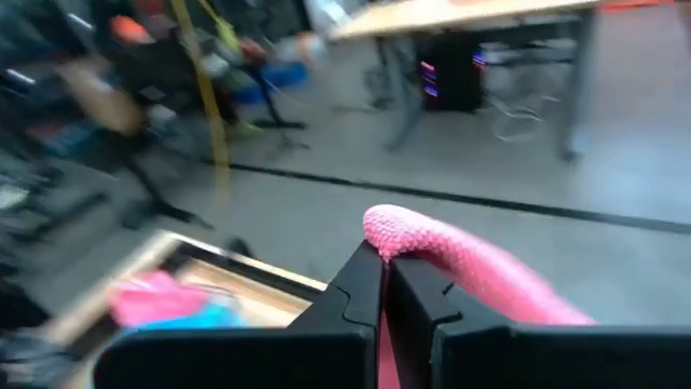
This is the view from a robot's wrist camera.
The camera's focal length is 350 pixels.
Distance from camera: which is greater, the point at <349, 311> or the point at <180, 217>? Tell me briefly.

That would be the point at <180, 217>.

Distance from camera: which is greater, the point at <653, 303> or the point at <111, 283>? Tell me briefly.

That would be the point at <653, 303>.

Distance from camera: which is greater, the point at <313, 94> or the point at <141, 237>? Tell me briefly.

That would be the point at <313, 94>.

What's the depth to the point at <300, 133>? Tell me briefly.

3.3 m.

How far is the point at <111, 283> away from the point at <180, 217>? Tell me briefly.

approx 2.0 m

